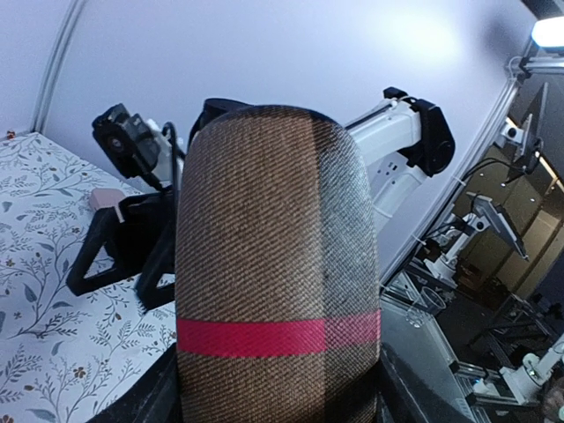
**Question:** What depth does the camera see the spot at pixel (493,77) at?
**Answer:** 57.9 centimetres

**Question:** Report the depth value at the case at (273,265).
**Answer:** 7.4 centimetres

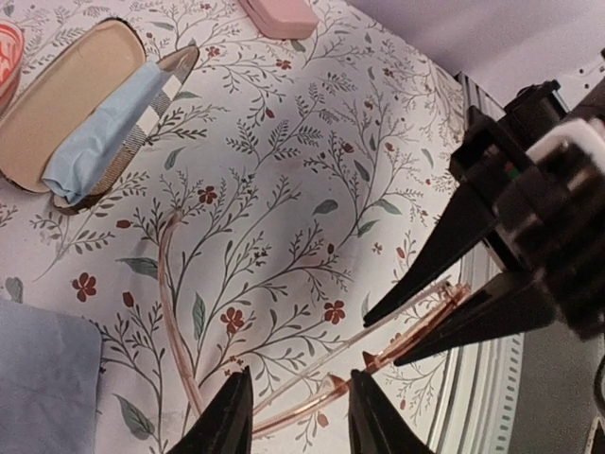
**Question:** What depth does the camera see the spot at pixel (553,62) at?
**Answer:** 43.0 centimetres

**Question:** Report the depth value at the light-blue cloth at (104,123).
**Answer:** 18.9 centimetres

